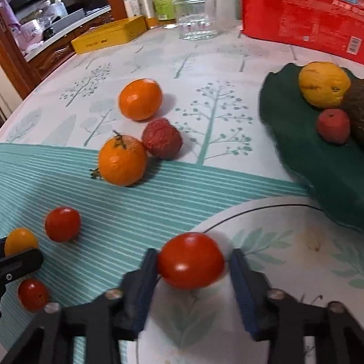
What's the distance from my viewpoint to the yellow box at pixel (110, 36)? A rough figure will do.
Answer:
35 centimeters
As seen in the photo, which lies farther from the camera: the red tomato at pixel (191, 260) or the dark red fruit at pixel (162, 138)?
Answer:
the dark red fruit
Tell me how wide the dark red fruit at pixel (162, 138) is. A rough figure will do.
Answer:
3 centimeters
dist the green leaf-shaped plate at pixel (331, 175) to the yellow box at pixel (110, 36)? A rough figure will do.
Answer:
51 centimeters
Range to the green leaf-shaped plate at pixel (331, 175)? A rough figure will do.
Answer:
14 centimeters
